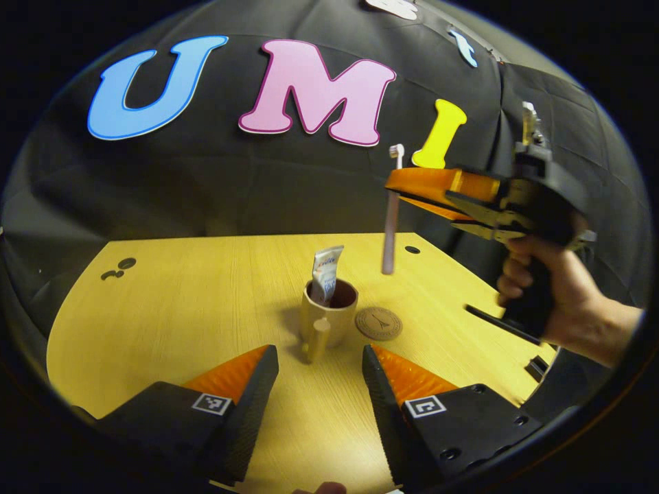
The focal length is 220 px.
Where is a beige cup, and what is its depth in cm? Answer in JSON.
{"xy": [338, 313], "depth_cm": 27.5}
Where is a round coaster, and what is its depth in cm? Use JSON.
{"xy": [377, 323], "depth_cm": 37.4}
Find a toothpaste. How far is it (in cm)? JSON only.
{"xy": [329, 254], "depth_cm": 28.6}
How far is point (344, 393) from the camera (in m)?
0.242
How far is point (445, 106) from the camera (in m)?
0.454
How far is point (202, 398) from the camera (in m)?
0.064
